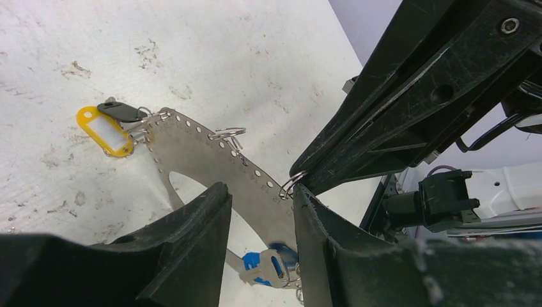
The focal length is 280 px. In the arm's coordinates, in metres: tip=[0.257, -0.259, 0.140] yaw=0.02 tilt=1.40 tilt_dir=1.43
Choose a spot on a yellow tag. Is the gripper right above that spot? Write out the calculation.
Yellow tag: at (98, 125)
Going straight down, the gripper lands at: (158, 223)
Offset right in the picture: about -0.066 m
Offset up in the picture: about 0.064 m
Picture right, in the arm's axes = (cos(yaw), sin(yaw)) = (cos(0.02), sin(0.02)) = (1.000, 0.020)
Picture up, in the arm's axes = (-sin(yaw), cos(yaw)) = (-0.020, 1.000)
Move = offset right * picture right + offset up * picture up = -0.066 * (1.000, 0.020) + 0.064 * (-0.020, 1.000) = (-0.067, 0.063) m
Goal = tip + move = (0.257, -0.259) + (-0.067, 0.063) = (0.190, -0.196) m
Length of the move = sqrt((-0.067)^2 + 0.063^2) = 0.092 m
Lined up (within 0.02 m)? 0.092 >= 0.02, so no
